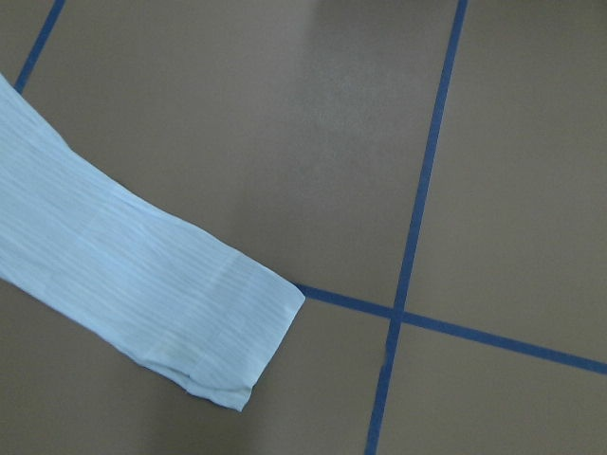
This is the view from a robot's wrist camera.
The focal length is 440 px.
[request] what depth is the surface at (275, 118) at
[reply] roughly 430 mm
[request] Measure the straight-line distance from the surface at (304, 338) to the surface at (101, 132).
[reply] roughly 271 mm
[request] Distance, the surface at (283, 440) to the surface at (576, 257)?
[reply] roughly 320 mm
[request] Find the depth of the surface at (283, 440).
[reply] roughly 367 mm
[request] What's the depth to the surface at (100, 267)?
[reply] roughly 386 mm
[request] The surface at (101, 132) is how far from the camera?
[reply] roughly 415 mm
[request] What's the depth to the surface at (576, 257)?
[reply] roughly 419 mm
